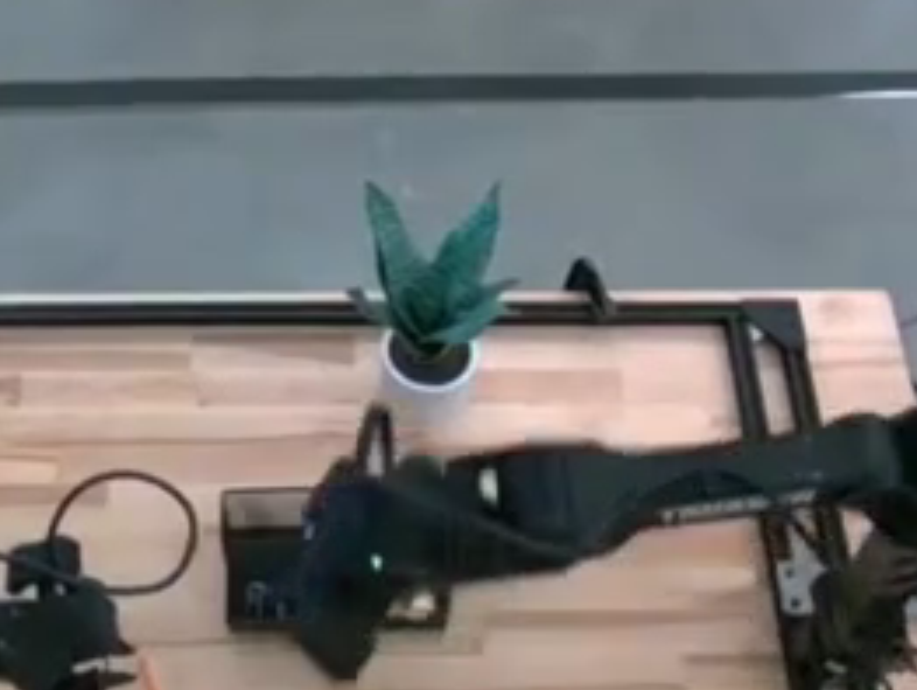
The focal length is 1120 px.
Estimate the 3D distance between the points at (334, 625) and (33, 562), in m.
0.29
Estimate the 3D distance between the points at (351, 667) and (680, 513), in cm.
24.8
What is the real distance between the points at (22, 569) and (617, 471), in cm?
49.9
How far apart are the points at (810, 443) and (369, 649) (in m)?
0.32
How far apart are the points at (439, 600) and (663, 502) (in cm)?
17.8
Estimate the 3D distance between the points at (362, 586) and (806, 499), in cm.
30.2
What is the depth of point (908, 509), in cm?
64.6
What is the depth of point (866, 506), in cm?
64.5
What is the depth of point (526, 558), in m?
0.66
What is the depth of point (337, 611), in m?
0.78
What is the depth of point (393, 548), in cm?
67.8
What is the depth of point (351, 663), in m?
0.77
